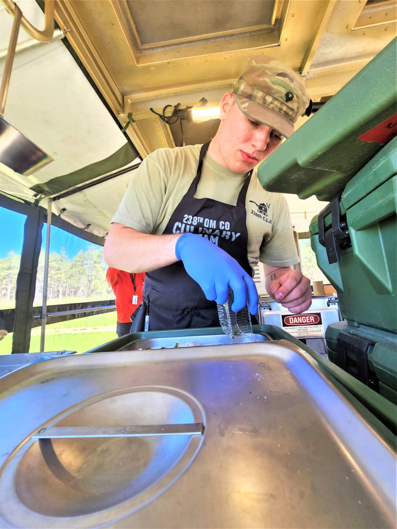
The distance between the lens and the blue nitrile glove is 60 centimeters.
From the camera's viewpoint, the farther of the stainless steel serving tray located at <193, 342> and the soldier is the soldier.
The distance between the lens and the black latch located at <334, 230> is 46 centimeters.
In this photo, of the spot at pixel <240, 46> and the camouflage patrol cap, the more distant one is the spot at pixel <240, 46>.
